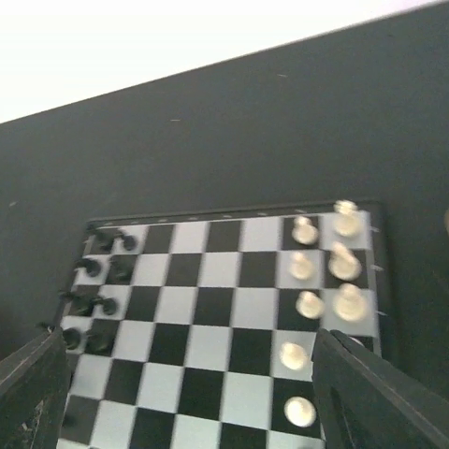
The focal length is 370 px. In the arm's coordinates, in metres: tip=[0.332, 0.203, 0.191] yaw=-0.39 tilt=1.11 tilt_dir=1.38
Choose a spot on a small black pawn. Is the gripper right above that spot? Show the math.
Small black pawn: pixel (130, 242)
Where the gripper would land: (290, 429)
Gap right in the image ≈ -0.119 m
Gap up in the image ≈ 0.159 m
Image right, in the arm's axes = (cos(yaw), sin(yaw)) = (cos(-0.39), sin(-0.39)) = (0.925, -0.380)
Image up, in the arm's axes = (-sin(yaw), cos(yaw)) = (0.380, 0.925)
Move = gap right × image right + gap up × image up = -0.119 × (0.925, -0.380) + 0.159 × (0.380, 0.925) = (-0.050, 0.192) m
Goal = tip + move = (0.332, 0.203) + (-0.050, 0.192) = (0.282, 0.395) m
Distance to move = √((-0.050)² + 0.192²) = 0.198 m
Lined up (within 0.02 m)? 0.198 ≥ 0.02, so no
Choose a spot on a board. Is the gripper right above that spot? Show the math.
Board: pixel (190, 376)
Where the gripper would land: (290, 429)
Gap right in the image ≈ -0.065 m
Gap up in the image ≈ 0.036 m
Image right, in the arm's axes = (cos(yaw), sin(yaw)) = (cos(-0.39), sin(-0.39)) = (0.925, -0.380)
Image up, in the arm's axes = (-sin(yaw), cos(yaw)) = (0.380, 0.925)
Move = gap right × image right + gap up × image up = -0.065 × (0.925, -0.380) + 0.036 × (0.380, 0.925) = (-0.046, 0.058) m
Goal = tip + move = (0.332, 0.203) + (-0.046, 0.058) = (0.286, 0.261) m
Distance to move = √((-0.046)² + 0.058²) = 0.074 m
Lined up (within 0.02 m)? 0.074 ≥ 0.02, so no
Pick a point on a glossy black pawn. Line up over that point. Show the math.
Glossy black pawn: pixel (93, 267)
Where the gripper would land: (290, 429)
Gap right in the image ≈ -0.157 m
Gap up in the image ≈ 0.139 m
Image right, in the arm's axes = (cos(yaw), sin(yaw)) = (cos(-0.39), sin(-0.39)) = (0.925, -0.380)
Image up, in the arm's axes = (-sin(yaw), cos(yaw)) = (0.380, 0.925)
Move = gap right × image right + gap up × image up = -0.157 × (0.925, -0.380) + 0.139 × (0.380, 0.925) = (-0.092, 0.188) m
Goal = tip + move = (0.332, 0.203) + (-0.092, 0.188) = (0.240, 0.391) m
Distance to move = √((-0.092)² + 0.188²) = 0.209 m
Lined up before the move (within 0.02 m)? 0.209 ≥ 0.02, so no
